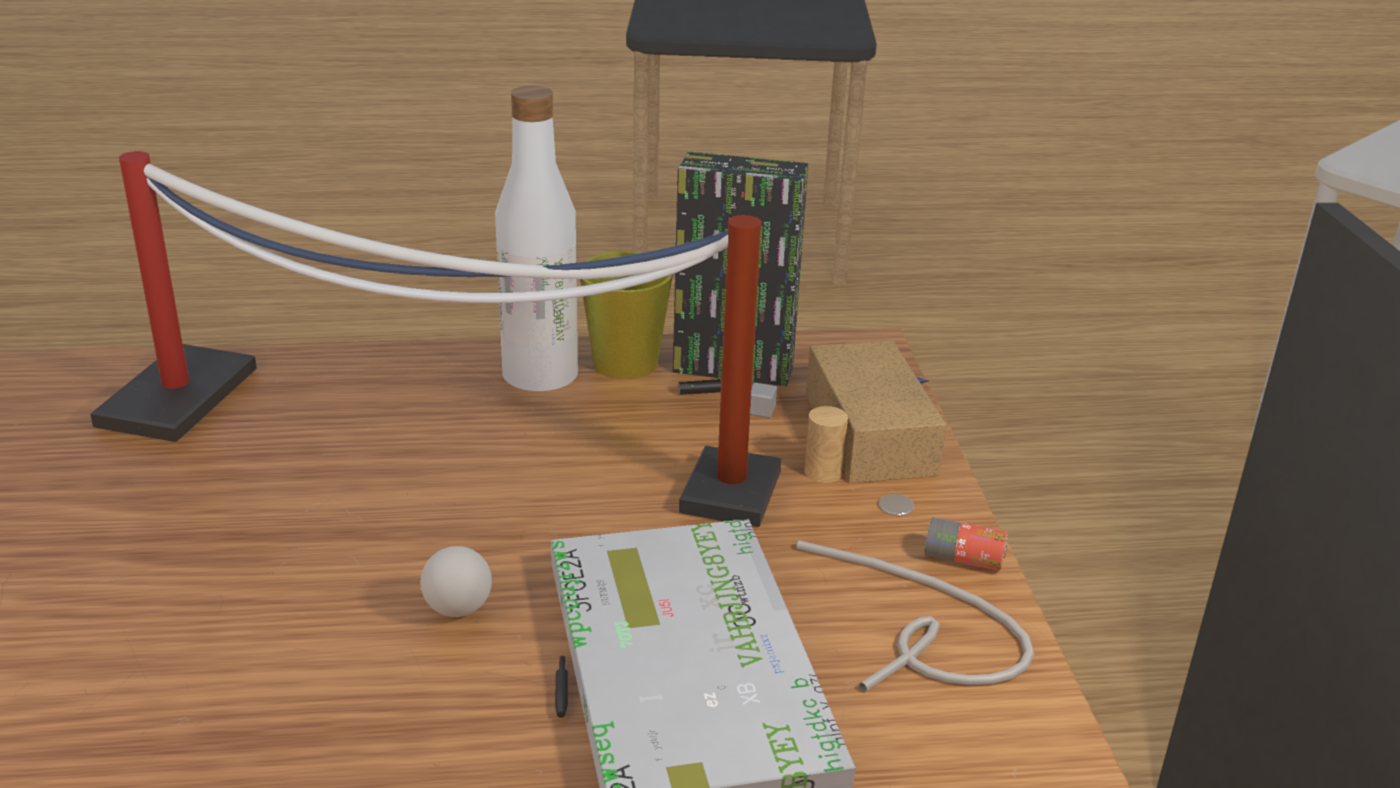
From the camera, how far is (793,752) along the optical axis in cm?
74.7

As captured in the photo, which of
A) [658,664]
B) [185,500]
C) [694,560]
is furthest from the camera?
[185,500]

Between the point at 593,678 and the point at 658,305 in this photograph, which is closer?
the point at 593,678

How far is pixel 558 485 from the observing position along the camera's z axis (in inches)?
38.98

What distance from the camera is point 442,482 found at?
98.9cm

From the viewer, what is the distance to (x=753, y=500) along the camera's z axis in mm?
956

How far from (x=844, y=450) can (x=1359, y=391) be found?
46.6 centimetres

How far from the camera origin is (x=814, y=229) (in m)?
2.885

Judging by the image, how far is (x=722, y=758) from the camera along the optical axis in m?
0.741

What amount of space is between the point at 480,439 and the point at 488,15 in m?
3.350

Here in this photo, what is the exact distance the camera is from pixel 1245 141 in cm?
342.0

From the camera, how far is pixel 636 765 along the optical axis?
735 millimetres

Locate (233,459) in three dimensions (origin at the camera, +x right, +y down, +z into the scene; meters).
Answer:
(-0.333, 0.047, 1.005)

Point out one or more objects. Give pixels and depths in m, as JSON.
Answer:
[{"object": "cylinder", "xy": [825, 444], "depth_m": 0.987}, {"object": "plug", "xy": [561, 689], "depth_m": 0.801}]

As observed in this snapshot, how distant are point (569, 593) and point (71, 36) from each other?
11.763ft

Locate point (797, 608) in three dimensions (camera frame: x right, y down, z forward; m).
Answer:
(0.061, 0.134, 0.882)

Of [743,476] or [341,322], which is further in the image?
[341,322]

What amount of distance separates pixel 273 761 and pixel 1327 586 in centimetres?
89.4
